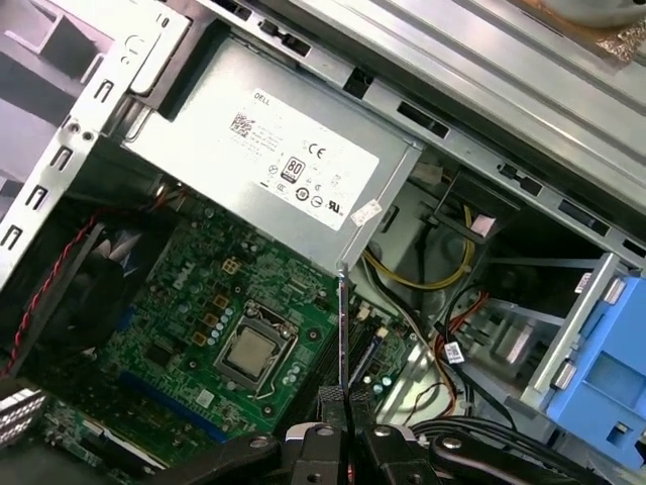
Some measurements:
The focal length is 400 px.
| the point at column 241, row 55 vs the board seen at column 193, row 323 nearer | point at column 241, row 55 |
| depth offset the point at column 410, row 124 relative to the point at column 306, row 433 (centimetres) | 8.4 |
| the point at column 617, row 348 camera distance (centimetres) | 18.8 |
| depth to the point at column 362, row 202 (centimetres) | 20.2 |
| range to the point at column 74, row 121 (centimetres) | 19.0 |
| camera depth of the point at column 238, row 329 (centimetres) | 33.5 |
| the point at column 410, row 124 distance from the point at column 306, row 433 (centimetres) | 14.6 |
